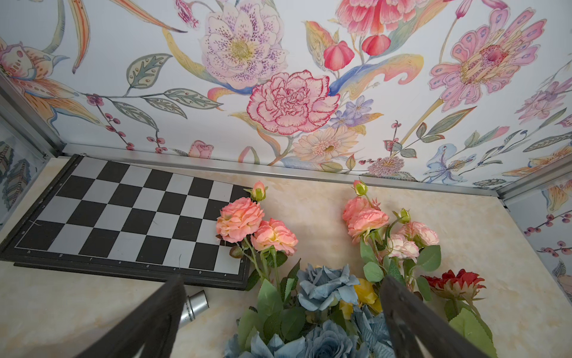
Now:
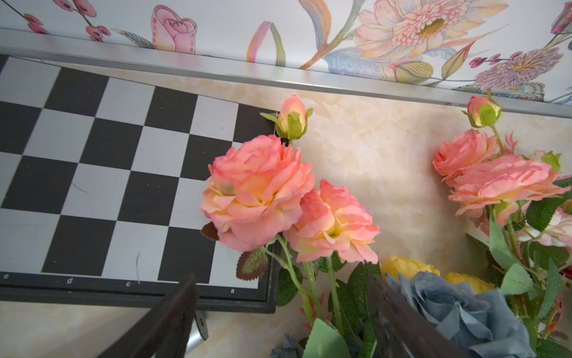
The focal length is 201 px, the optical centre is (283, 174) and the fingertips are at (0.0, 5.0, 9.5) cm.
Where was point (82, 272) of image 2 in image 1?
[153, 262]
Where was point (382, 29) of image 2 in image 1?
[306, 149]
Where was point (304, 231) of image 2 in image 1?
[259, 238]
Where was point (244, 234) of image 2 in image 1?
[233, 235]
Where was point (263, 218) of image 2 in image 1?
[241, 227]
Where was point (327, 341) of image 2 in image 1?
[270, 292]
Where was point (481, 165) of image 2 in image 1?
[356, 213]
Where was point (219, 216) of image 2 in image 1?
[224, 227]
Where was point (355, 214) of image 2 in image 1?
[282, 230]
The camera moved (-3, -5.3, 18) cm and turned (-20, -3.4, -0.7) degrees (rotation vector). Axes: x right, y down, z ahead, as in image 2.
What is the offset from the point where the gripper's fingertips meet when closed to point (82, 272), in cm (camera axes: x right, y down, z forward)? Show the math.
Match in image 1: (153, 262)
Lens distortion: small
Without the rotation = (153, 262) rotated by (20, 3.4, 0.7) degrees = (178, 184)
Parallax in x = 178 - 82 = 96 px
Pixels from centre = 178 - 283 = -105 px
Depth = (focal length * move right - pixels from centre * move ahead) / parallax = (201 * (-3) - (-105) * 18) / 96 = (-603 - (-1890)) / 96 = 1287 / 96 = 13.4 cm
Right of the camera ~ -13.5 cm
Down from the camera ~ 6.1 cm
Offset = (right, down, depth) - fingertips = (-13.5, 6.1, 13.4) - (0.0, 5.0, 9.5) = (-13.5, 1.1, 3.9) cm
Is that point where the fingertips would close? no
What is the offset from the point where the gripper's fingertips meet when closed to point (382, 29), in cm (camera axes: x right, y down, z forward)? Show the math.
Match in image 1: (306, 149)
Lens distortion: small
Without the rotation = (306, 149) rotated by (20, 3.4, 0.7) degrees = (322, 71)
Parallax in x = 322 - 382 = -60 px
Pixels from centre = 322 - 283 = 39 px
Depth = (focal length * move right - pixels from centre * move ahead) / parallax = (201 * (-3) - 39 * 18) / (-60) = (-603 - 702) / (-60) = -1305 / (-60) = 21.8 cm
Right of the camera ~ 10.7 cm
Down from the camera ~ -14.8 cm
Offset = (right, down, depth) - fingertips = (10.7, -14.8, 21.8) - (0.0, 5.0, 9.5) = (10.7, -19.8, 12.3) cm
Is that point where the fingertips would close? no
